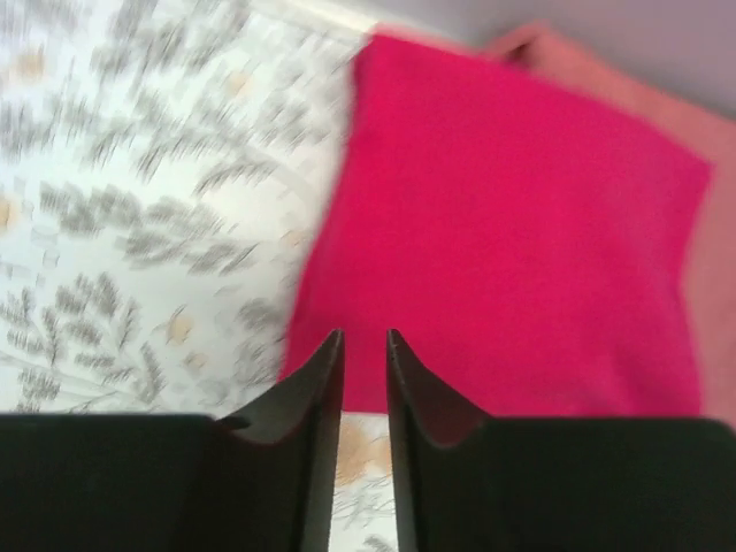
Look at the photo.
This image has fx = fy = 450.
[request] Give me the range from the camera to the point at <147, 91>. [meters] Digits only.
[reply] 0.231
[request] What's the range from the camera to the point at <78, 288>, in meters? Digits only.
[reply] 0.221
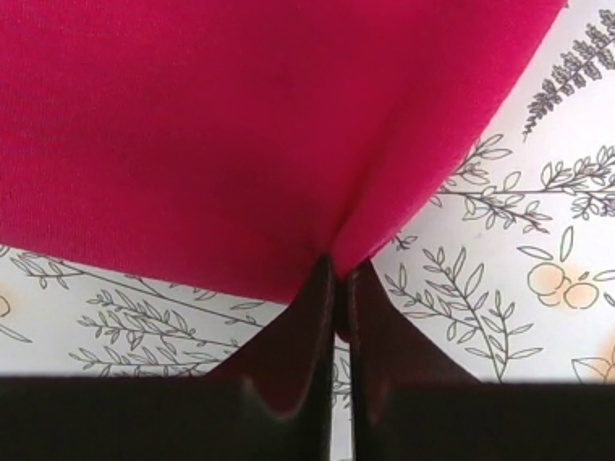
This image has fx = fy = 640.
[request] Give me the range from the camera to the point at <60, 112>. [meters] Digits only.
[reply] 0.130
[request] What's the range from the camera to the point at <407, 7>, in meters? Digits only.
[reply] 0.113
